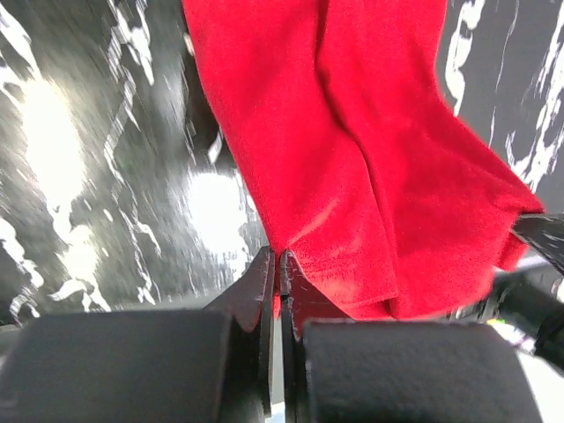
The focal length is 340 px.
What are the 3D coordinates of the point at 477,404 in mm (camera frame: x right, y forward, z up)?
(16, 29, -16)

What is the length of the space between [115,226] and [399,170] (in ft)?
0.700

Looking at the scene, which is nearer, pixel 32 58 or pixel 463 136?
pixel 32 58

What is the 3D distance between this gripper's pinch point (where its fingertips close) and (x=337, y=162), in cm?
10.6

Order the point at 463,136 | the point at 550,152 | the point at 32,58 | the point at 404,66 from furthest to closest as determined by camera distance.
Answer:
the point at 550,152
the point at 404,66
the point at 463,136
the point at 32,58

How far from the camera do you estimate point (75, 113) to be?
218mm

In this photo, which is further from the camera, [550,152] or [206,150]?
[550,152]

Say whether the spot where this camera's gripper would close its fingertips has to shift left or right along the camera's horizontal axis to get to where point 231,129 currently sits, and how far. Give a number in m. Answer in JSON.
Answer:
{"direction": "left", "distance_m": 0.030}

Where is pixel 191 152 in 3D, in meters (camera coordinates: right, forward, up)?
(-0.067, 0.252, 0.045)

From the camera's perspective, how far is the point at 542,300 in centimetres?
40.3

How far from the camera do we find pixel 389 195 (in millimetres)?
244

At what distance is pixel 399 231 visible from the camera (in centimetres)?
23.0

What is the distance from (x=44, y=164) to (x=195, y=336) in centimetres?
24.0

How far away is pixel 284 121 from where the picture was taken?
8.85 inches

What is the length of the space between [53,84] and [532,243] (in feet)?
1.011

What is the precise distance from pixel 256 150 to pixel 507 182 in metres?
0.158

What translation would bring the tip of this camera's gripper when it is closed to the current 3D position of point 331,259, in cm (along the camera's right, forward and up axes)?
(2.8, 3.7, -0.5)

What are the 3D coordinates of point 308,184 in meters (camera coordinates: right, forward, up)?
(0.015, 0.208, 0.018)

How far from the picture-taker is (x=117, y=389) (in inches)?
1.15

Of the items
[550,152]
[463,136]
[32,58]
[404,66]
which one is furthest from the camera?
[550,152]

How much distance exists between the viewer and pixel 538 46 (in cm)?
32.5

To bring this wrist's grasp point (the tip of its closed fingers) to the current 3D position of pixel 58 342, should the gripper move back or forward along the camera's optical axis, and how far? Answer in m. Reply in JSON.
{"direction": "back", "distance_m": 0.118}

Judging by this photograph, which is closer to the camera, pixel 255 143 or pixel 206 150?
pixel 255 143

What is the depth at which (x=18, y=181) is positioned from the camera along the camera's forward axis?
0.221 metres

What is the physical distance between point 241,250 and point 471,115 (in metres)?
0.254

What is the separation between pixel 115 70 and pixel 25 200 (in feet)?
0.344

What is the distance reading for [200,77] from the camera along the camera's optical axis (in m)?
0.219
